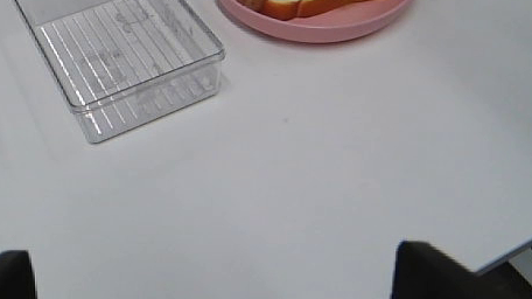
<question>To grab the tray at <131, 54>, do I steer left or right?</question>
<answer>Left</answer>
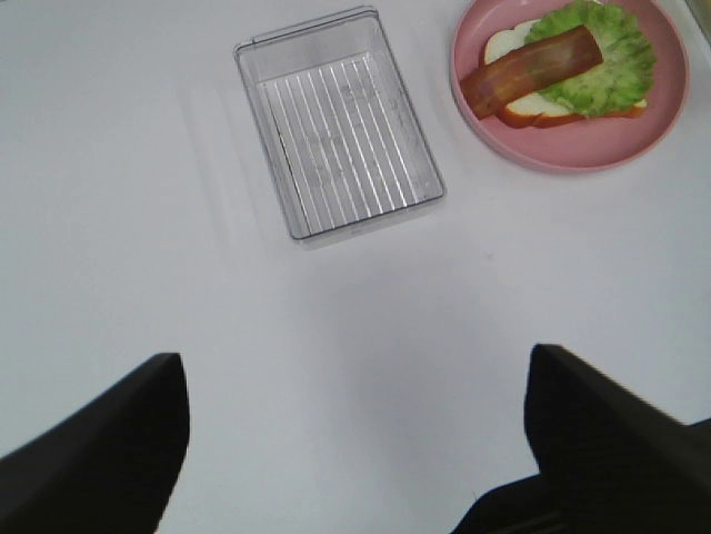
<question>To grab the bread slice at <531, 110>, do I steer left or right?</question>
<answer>Right</answer>
